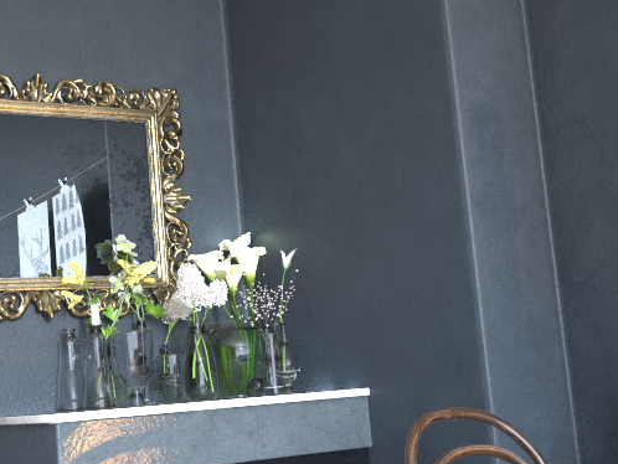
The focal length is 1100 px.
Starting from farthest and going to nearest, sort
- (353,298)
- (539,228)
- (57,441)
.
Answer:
1. (353,298)
2. (539,228)
3. (57,441)

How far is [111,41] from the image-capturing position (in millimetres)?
3650

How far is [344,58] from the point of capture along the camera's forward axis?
337 centimetres

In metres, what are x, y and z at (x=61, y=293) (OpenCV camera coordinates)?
(-0.75, 0.19, 3.30)

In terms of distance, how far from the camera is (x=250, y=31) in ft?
12.5

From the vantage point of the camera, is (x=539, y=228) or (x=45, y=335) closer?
(x=539, y=228)

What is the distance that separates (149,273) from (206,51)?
844mm

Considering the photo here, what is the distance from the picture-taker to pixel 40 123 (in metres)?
3.43

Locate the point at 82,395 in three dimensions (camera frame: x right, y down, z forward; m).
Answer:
(-0.69, 0.50, 3.29)

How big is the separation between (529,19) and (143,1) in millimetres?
1332

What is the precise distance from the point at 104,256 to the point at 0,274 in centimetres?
36

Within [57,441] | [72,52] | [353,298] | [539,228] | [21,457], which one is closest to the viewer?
[57,441]

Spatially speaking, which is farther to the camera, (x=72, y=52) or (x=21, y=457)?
(x=72, y=52)

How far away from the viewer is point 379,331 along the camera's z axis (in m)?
3.23

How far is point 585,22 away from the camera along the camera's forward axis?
119 inches

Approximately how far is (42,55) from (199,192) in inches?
27.6

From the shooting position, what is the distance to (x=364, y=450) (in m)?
3.25

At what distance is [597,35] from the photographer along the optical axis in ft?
9.79

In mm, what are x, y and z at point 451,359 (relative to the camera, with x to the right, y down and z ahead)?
(377, 340, 2984)

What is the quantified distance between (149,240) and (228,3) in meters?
0.93

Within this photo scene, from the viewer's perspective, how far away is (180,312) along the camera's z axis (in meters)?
3.48

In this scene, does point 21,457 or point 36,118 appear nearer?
point 21,457

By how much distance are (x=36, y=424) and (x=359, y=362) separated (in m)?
1.00
